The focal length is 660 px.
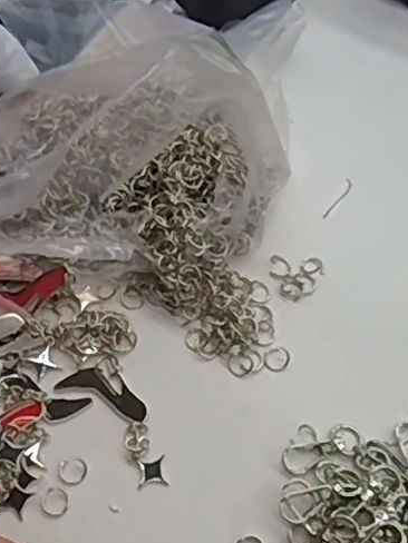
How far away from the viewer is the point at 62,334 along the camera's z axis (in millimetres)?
326

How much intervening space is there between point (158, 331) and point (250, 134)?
0.111 meters

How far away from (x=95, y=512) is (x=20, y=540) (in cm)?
3.5

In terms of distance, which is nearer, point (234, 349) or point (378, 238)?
point (234, 349)

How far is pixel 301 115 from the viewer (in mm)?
414

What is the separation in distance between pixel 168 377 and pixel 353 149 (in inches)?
7.27

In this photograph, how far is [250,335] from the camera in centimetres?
32.8

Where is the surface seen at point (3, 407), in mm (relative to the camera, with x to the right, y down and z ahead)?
(-95, 65, 304)

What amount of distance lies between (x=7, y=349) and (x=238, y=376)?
116 mm

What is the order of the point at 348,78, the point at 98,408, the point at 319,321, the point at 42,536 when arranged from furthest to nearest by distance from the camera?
the point at 348,78 → the point at 319,321 → the point at 98,408 → the point at 42,536

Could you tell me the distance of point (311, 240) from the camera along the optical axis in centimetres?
36.6

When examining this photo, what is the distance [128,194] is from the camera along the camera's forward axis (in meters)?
0.351

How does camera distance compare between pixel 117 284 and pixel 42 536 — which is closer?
pixel 42 536

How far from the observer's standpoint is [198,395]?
316 millimetres

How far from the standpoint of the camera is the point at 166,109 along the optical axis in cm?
37.2

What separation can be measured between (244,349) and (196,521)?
3.40 inches

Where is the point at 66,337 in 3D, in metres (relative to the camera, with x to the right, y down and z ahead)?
(-0.070, 0.034, 0.326)

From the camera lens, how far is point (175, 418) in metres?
0.309

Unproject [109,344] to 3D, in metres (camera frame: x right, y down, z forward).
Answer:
(-0.047, 0.037, 0.325)

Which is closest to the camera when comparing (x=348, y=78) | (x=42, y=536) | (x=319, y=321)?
(x=42, y=536)

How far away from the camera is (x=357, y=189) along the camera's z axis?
0.389 m

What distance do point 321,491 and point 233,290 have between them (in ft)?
0.357

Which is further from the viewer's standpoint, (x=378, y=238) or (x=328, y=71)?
(x=328, y=71)
